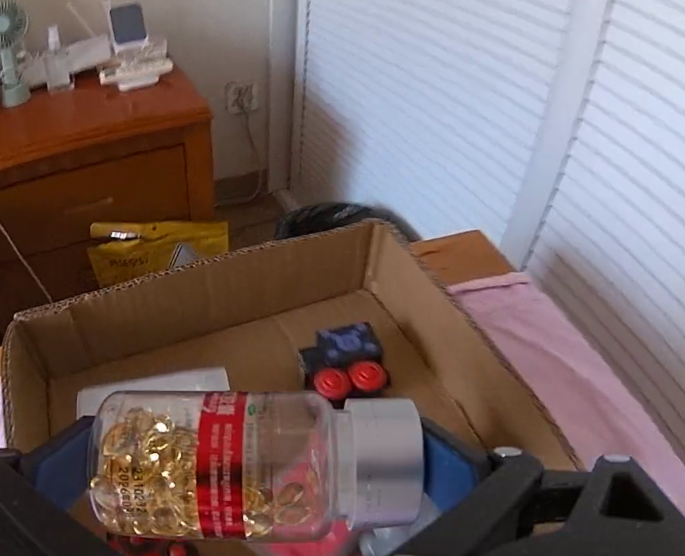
- camera range to the spot at pixel (123,118): 71.5 cm.
- the cardboard box seen at (194,289) depth value: 30.1 cm.
- the spot at pixel (13,492) vs the spot at pixel (209,222) nearer camera: The spot at pixel (13,492).
- proximity winner the spot at pixel (218,23) vs the spot at pixel (602,206): The spot at pixel (602,206).
- depth offset the spot at pixel (256,54) relative to the spot at pixel (170,170): 34.4 cm.
